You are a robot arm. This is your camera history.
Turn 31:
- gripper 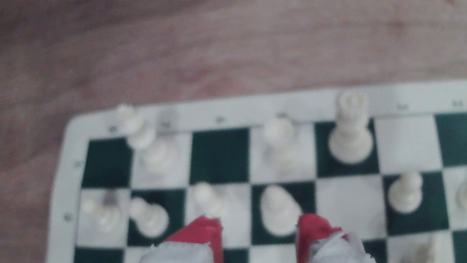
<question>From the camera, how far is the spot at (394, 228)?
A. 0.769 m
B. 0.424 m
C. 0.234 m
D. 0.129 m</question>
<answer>C</answer>
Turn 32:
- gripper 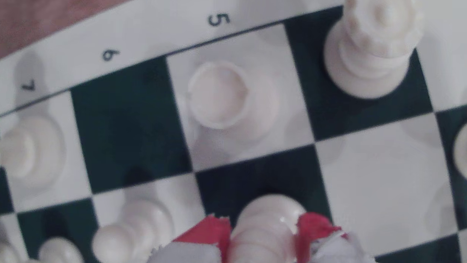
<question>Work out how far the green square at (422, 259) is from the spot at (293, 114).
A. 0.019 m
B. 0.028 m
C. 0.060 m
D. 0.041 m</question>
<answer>C</answer>
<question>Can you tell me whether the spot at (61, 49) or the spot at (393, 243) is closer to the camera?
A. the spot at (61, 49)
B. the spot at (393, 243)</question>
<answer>B</answer>
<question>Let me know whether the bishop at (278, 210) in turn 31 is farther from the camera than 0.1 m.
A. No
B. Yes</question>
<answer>B</answer>
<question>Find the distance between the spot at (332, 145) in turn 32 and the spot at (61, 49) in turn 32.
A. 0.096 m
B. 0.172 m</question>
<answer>A</answer>
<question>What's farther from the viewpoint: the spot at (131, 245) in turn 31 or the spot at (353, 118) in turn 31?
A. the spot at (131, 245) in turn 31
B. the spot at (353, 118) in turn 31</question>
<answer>A</answer>
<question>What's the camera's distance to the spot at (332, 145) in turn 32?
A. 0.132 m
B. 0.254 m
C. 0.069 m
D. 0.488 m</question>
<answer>A</answer>
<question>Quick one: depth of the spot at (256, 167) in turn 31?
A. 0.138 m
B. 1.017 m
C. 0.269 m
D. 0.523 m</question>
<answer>C</answer>
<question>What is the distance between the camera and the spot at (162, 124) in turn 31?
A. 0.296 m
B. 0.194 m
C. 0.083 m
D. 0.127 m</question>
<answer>A</answer>
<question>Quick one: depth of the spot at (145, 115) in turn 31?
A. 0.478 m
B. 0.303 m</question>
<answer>B</answer>
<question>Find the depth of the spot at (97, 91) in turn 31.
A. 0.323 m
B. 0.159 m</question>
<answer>A</answer>
